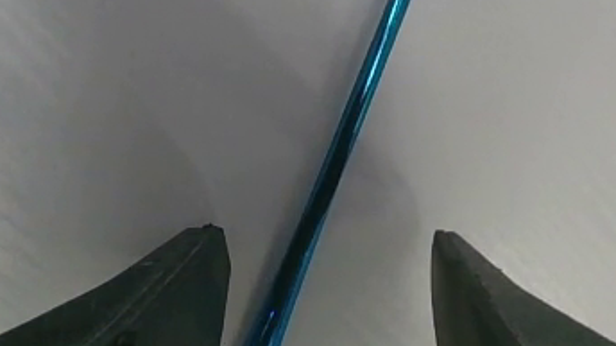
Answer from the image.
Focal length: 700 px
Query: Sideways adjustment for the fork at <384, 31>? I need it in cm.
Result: 1.2 centimetres to the right.
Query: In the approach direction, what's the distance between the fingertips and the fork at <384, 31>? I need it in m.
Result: Approximately 0.032 metres.
